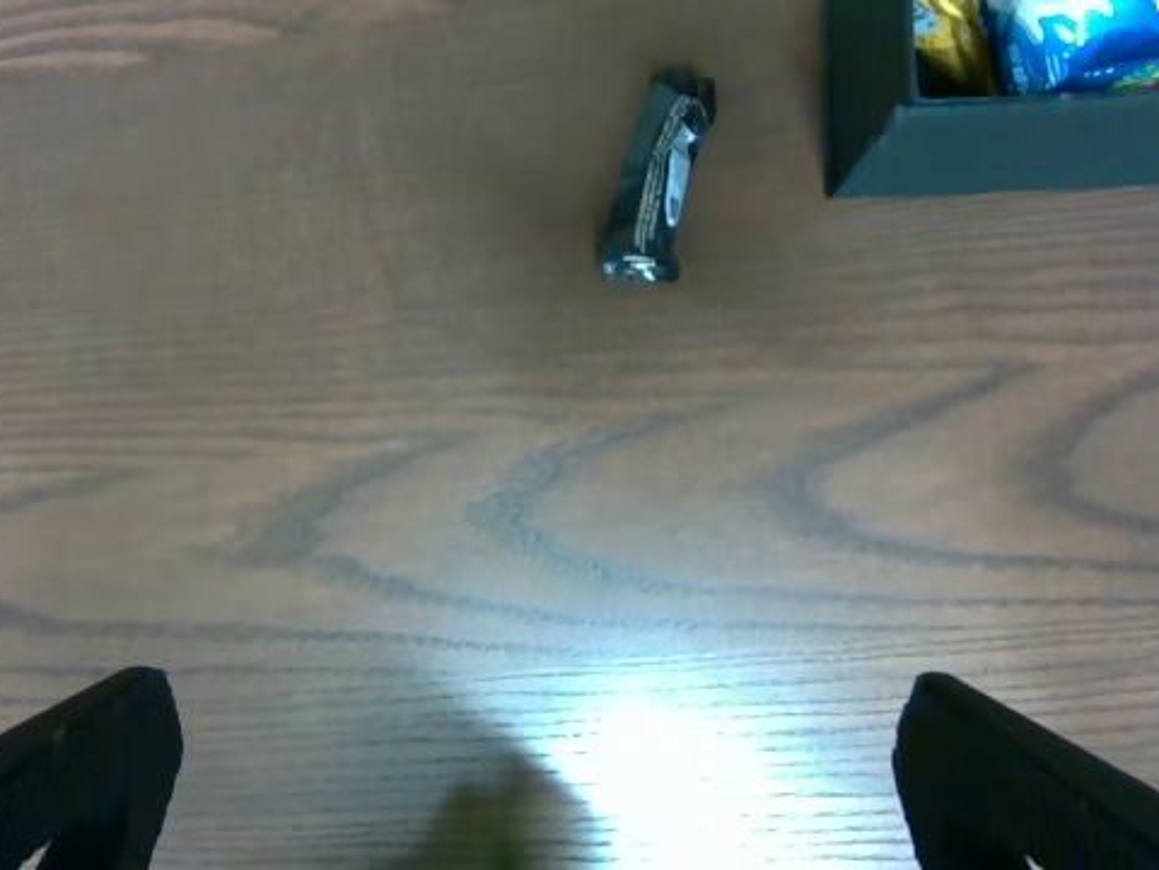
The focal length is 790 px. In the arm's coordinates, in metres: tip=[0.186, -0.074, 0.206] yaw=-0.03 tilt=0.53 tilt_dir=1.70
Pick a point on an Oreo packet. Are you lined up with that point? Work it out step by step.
Oreo packet: at (677, 119)
Where the gripper would land: (577, 558)
Error right in the picture ~ 0.037 m
Error up in the picture ~ 0.164 m
Picture right, in the arm's axes = (cos(yaw), sin(yaw)) = (cos(-0.03), sin(-0.03)) = (1.000, -0.030)
Picture up, in the arm's axes = (-sin(yaw), cos(yaw)) = (0.030, 1.000)
Move = error right * picture right + error up * picture up = 0.037 * (1.000, -0.030) + 0.164 * (0.030, 1.000) = (0.042, 0.163) m
New position = tip + move = (0.186, -0.074) + (0.042, 0.163) = (0.228, 0.089) m
Length of the move = sqrt(0.042**2 + 0.163**2) = 0.168 m
Lined up (within 0.02 m)? 0.168 >= 0.02, so no
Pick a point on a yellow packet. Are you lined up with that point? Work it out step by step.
Yellow packet: at (954, 47)
Where the gripper would land: (577, 558)
Error right in the picture ~ 0.130 m
Error up in the picture ~ 0.180 m
Picture right, in the arm's axes = (cos(yaw), sin(yaw)) = (cos(-0.03), sin(-0.03)) = (1.000, -0.030)
Picture up, in the arm's axes = (-sin(yaw), cos(yaw)) = (0.030, 1.000)
Move = error right * picture right + error up * picture up = 0.130 * (1.000, -0.030) + 0.180 * (0.030, 1.000) = (0.135, 0.176) m
New position = tip + move = (0.186, -0.074) + (0.135, 0.176) = (0.321, 0.102) m
Length of the move = sqrt(0.135**2 + 0.176**2) = 0.222 m
Lined up (within 0.02 m)? 0.222 >= 0.02, so no
